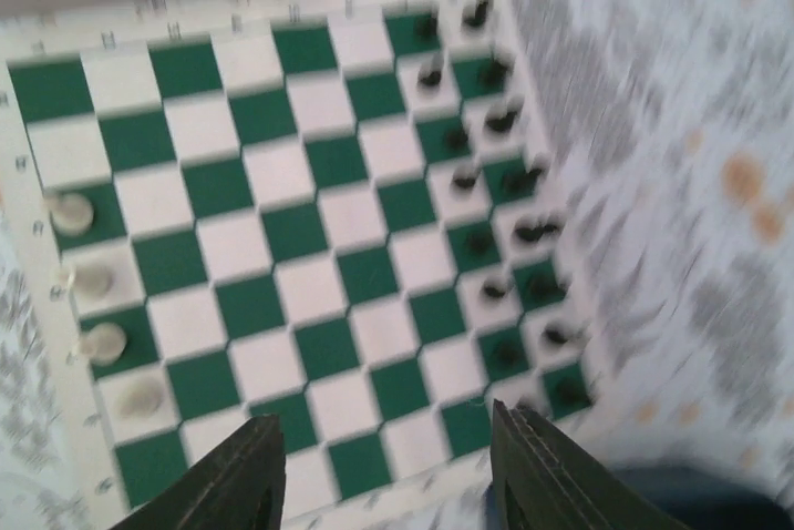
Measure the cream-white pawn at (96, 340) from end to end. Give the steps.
Physical size ≈ 2.3 cm
Edge pixels: (82, 333), (121, 353)
Apparent size = √((121 − 82)² + (353 − 333)²) = 44 px
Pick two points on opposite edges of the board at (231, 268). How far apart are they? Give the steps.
Physical size ≈ 33.3 cm
Edge pixels: (40, 321), (558, 178)
Apparent size = √((558 − 40)² + (321 − 178)²) = 537 px
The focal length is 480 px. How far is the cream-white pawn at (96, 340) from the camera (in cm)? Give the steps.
Depth = focal length × physical size / apparent size = 480 × 2.3 / 44 = 25.1 cm
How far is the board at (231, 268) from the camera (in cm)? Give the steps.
Depth = focal length × physical size / apparent size = 480 × 33.3 / 537 = 29.8 cm
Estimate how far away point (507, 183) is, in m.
0.32
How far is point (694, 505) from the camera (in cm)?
28.3
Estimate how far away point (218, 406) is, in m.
0.28
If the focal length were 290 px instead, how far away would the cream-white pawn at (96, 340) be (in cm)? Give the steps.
Depth = focal length × physical size / apparent size = 290 × 2.3 / 44 = 15.2 cm
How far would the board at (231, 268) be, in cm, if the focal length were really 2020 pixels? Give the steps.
Depth = focal length × physical size / apparent size = 2020 × 33.3 / 537 = 125.3 cm
